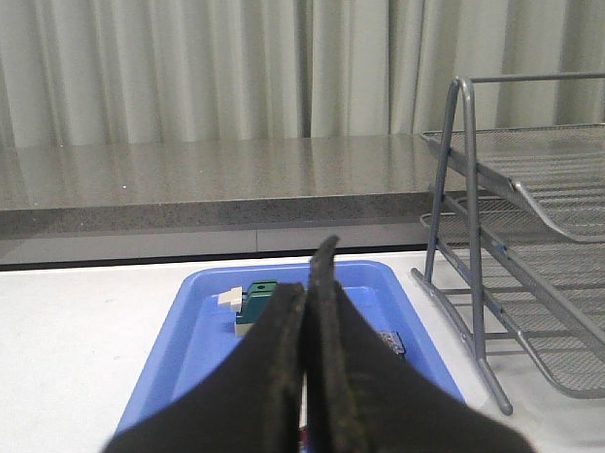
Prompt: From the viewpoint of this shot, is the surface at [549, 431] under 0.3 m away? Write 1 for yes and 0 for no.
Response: 0

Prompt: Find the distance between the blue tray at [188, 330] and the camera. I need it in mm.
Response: 536 mm

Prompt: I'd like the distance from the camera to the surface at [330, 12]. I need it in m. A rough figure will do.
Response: 1.19 m

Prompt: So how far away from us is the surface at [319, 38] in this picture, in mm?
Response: 1191 mm

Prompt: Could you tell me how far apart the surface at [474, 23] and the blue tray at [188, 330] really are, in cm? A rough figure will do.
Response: 111 cm

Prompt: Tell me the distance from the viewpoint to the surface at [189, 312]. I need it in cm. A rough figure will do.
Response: 56 cm

